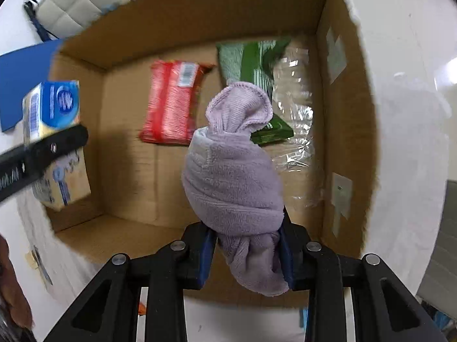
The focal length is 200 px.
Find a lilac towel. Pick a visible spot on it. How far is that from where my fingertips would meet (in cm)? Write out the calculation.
Where the fingertips would meet: at (248, 211), depth ≈ 12.9 cm
Lilac towel: at (231, 183), depth ≈ 8.6 cm
Ahead = object depth - fingertip depth = 8.6 - 12.9 = -4.3 cm
Right of the fingertips ≈ -0.8 cm
Down from the fingertips ≈ -2.5 cm
Total distance = √(ahead² + right² + down²) = √((-4.3)² + (-0.8)² + (-2.5)²) = 5.0 cm
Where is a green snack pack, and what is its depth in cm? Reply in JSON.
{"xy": [243, 61], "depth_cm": 16.6}
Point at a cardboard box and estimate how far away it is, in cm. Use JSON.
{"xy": [137, 208], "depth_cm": 23.7}
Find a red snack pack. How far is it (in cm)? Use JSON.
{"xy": [169, 123], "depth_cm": 19.6}
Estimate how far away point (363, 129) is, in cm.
12.0
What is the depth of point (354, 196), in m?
0.133
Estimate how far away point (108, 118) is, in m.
0.242
